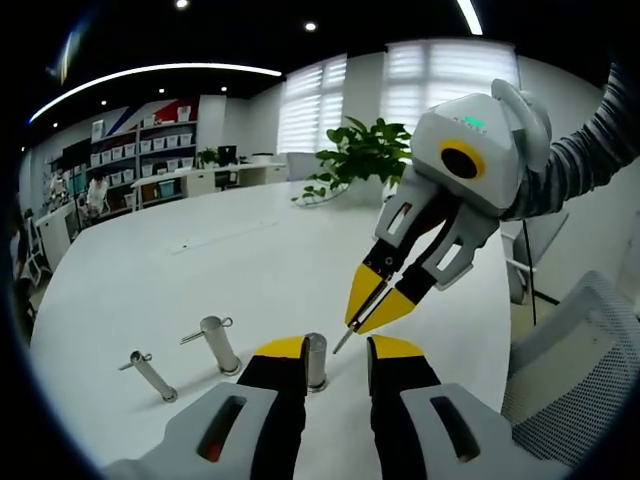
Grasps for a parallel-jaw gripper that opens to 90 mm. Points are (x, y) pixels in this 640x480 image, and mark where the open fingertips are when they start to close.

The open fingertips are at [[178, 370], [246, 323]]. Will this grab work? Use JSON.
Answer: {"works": true}

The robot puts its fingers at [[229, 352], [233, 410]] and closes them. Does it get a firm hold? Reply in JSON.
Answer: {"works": false, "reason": "finger_hits_object"}

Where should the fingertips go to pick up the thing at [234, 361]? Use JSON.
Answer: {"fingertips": [[201, 368], [229, 327]]}

